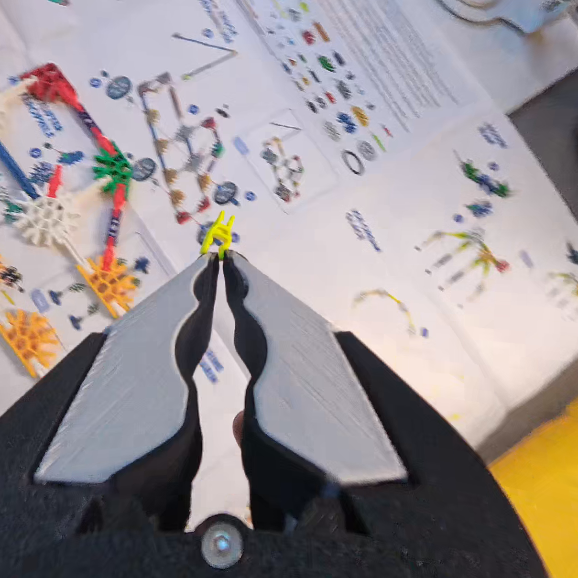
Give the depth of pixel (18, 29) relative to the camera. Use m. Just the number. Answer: 0.221
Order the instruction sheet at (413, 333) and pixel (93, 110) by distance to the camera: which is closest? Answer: pixel (93, 110)
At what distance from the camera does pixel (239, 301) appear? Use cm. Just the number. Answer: 12.2
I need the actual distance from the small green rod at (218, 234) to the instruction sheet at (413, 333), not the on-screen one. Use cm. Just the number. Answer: 18.2
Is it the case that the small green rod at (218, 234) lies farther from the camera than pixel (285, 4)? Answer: No
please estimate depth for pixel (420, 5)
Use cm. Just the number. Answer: 34.0
